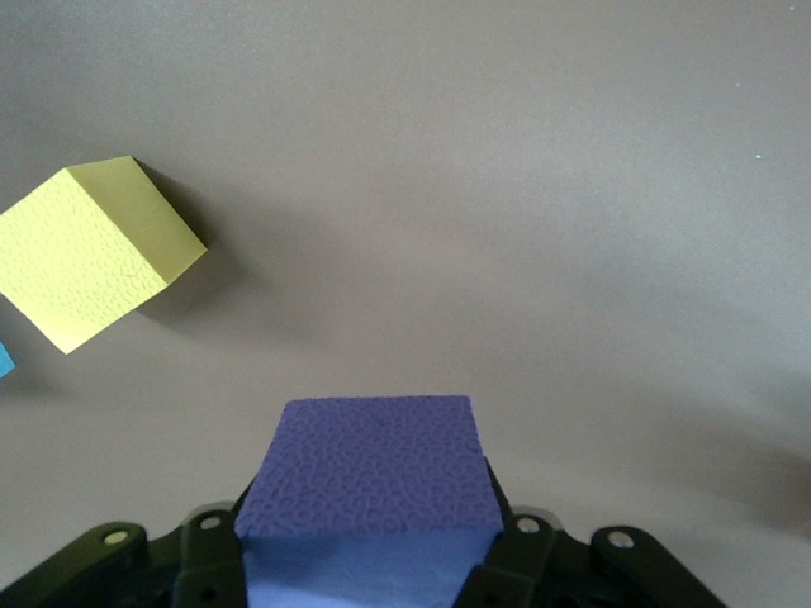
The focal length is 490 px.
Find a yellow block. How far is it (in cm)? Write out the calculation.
Pixel: (94, 241)
Opposite edges: (14, 302), (159, 194)
Apparent size = √((159 - 14)² + (302 - 194)²) = 181 px
True size ≈ 8.1 cm
Depth = focal length · true size / apparent size = 490 · 8.1 / 181 = 21.9 cm
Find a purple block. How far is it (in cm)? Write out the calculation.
Pixel: (370, 509)
Opposite edges: (245, 502), (497, 502)
Apparent size = 497 - 245 = 252 px
True size ≈ 5.8 cm
Depth = focal length · true size / apparent size = 490 · 5.8 / 252 = 11.3 cm
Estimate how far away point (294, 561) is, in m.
0.105
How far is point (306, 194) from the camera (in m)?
0.264
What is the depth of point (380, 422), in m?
0.140
